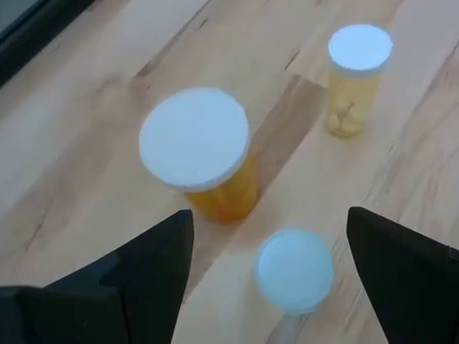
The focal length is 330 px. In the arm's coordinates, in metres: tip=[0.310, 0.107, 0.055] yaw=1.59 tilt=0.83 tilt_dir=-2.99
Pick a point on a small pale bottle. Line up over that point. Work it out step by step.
Small pale bottle: pixel (359, 63)
Going straight down, the gripper lands at: (269, 227)
Error right in the picture ~ 0.041 m
Error up in the picture ~ 0.067 m
Picture right, in the arm's axes = (cos(yaw), sin(yaw)) = (cos(1.59), sin(1.59)) = (-0.019, 1.000)
Picture up, in the arm's axes = (-sin(yaw), cos(yaw)) = (-1.000, -0.019)
Move = error right * picture right + error up * picture up = 0.041 * (-0.019, 1.000) + 0.067 * (-1.000, -0.019) = (-0.068, 0.040) m
New position = tip + move = (0.310, 0.107) + (-0.068, 0.040) = (0.242, 0.147) m
Length of the move = sqrt((-0.068)**2 + 0.040**2) = 0.079 m
Lined up before moving (within 0.02 m)? 0.079 >= 0.02, so no
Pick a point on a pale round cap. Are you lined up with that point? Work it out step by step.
Pale round cap: pixel (294, 270)
Going straight down, the gripper lands at: (269, 227)
Error right in the picture ~ 0.008 m
Error up in the picture ~ -0.015 m
Picture right, in the arm's axes = (cos(yaw), sin(yaw)) = (cos(1.59), sin(1.59)) = (-0.019, 1.000)
Picture up, in the arm's axes = (-sin(yaw), cos(yaw)) = (-1.000, -0.019)
Move = error right * picture right + error up * picture up = 0.008 * (-0.019, 1.000) + (-0.015) * (-1.000, -0.019) = (0.015, 0.008) m
New position = tip + move = (0.310, 0.107) + (0.015, 0.008) = (0.325, 0.115) m
Length of the move = sqrt(0.015**2 + 0.008**2) = 0.017 m
Lined up (within 0.02 m)? 0.017 < 0.02, so yes
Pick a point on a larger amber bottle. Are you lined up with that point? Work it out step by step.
Larger amber bottle: pixel (195, 147)
Going straight down, the gripper lands at: (269, 227)
Error right in the picture ~ -0.027 m
Error up in the picture ~ 0.032 m
Picture right, in the arm's axes = (cos(yaw), sin(yaw)) = (cos(1.59), sin(1.59)) = (-0.019, 1.000)
Picture up, in the arm's axes = (-sin(yaw), cos(yaw)) = (-1.000, -0.019)
Move = error right * picture right + error up * picture up = -0.027 * (-0.019, 1.000) + 0.032 * (-1.000, -0.019) = (-0.031, -0.028) m
New position = tip + move = (0.310, 0.107) + (-0.031, -0.028) = (0.279, 0.079) m
Length of the move = sqrt((-0.031)**2 + (-0.028)**2) = 0.042 m
Lined up (within 0.02 m)? 0.042 >= 0.02, so no
